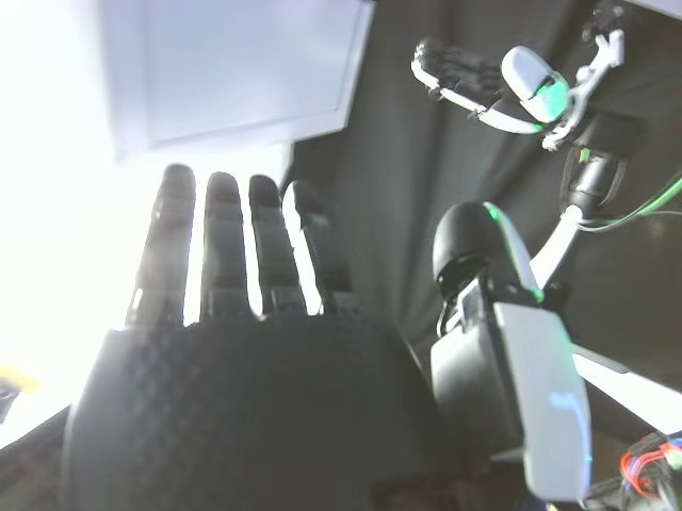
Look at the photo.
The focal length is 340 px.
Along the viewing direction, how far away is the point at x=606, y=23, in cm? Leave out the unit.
34.1
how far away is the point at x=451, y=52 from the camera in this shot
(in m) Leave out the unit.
0.430
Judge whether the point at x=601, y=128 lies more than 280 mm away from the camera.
yes
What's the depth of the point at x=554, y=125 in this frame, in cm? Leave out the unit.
39.7
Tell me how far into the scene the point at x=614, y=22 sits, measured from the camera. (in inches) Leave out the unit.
13.3
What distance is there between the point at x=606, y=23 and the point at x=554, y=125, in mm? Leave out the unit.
110
